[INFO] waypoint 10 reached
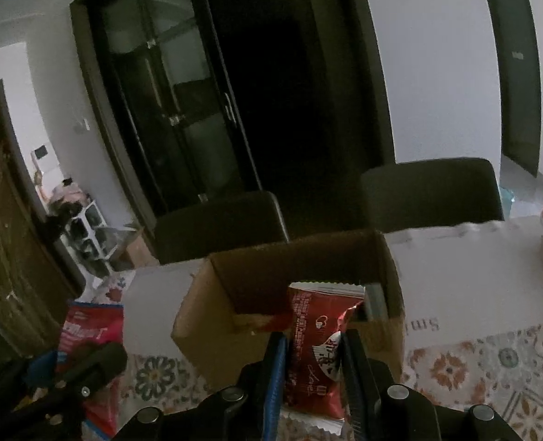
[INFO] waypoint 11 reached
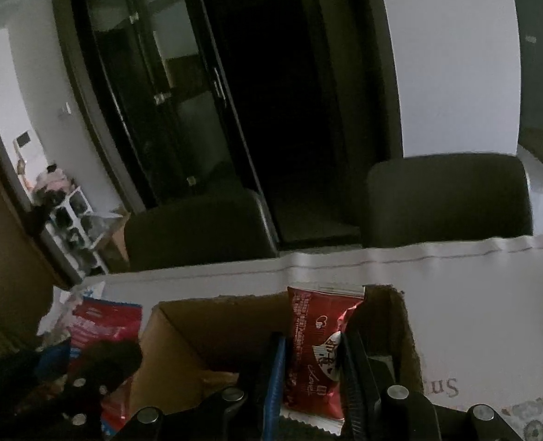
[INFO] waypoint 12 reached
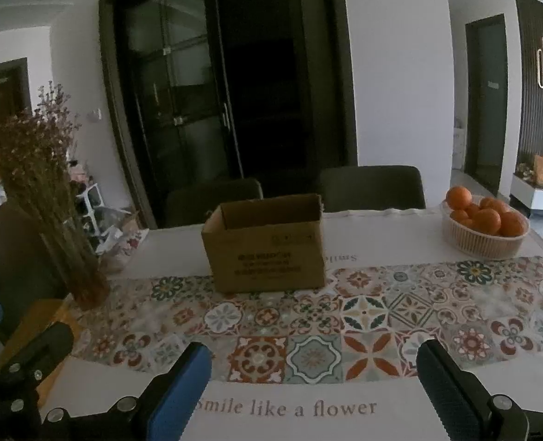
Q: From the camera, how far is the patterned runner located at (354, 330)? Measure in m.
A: ~0.45 meters
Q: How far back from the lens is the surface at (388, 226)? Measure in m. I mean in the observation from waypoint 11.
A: ~0.48 meters
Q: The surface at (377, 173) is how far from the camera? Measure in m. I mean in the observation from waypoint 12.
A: ~0.91 meters
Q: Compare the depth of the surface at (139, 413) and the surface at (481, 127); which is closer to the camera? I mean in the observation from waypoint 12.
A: the surface at (139, 413)
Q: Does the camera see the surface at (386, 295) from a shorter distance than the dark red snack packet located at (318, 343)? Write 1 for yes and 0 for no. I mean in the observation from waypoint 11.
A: 0
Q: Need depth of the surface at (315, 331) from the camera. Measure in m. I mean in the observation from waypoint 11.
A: ~0.11 meters
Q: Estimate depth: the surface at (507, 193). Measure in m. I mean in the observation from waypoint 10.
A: ~1.32 meters
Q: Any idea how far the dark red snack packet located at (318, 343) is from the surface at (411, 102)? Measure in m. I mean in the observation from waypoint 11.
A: ~1.19 meters
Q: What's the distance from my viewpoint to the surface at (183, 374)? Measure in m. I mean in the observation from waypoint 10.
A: ~0.40 meters
